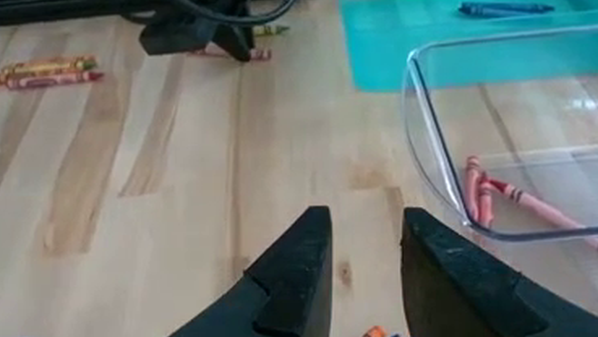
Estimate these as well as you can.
Estimate depth: pixel (418, 91). Reply in plain English.
Answer:
I'd estimate 12.2 inches.
I need to know which is nearer the camera, pixel (133, 65) or pixel (462, 279). Reply in plain English.
Answer:
Pixel (462, 279) is in front.
Check which of pixel (222, 308) and pixel (347, 80) is farther from the camera. Reply in plain English.
Answer:
It's pixel (347, 80).
Estimate the distance that separates pixel (235, 130) and pixel (133, 65). Reply in plain English.
Answer:
Straight line: 6.0 inches.
Pixel (290, 119) is how far from the camera? Reply in plain English.
Answer:
Its depth is about 17.5 inches.
Using depth, how far is pixel (418, 91) from pixel (347, 80)? Reply in plain English.
Answer:
About 6.7 inches apart.
distance camera pixel (235, 130)
Reply in plain English.
Answer:
It's about 17.3 inches away.
